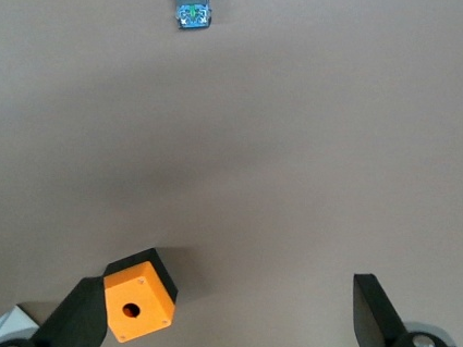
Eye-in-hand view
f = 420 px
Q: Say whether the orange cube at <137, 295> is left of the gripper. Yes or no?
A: yes
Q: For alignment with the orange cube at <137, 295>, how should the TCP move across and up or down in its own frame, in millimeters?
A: left 130 millimeters, then down 177 millimeters
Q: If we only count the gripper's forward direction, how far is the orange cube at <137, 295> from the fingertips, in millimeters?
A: 322 millimeters
